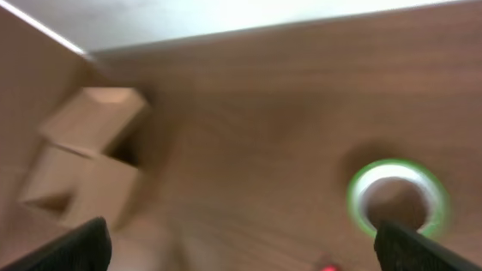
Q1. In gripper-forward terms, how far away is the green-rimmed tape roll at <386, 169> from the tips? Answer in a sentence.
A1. Only counting the approach direction, the green-rimmed tape roll at <386, 169> is forward of the fingertip plane by 20.2 centimeters.

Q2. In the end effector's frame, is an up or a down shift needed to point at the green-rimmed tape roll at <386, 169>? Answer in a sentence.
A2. To aim directly at the green-rimmed tape roll at <386, 169>, the end effector must shift, in its own frame, down.

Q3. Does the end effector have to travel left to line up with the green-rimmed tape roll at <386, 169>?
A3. No

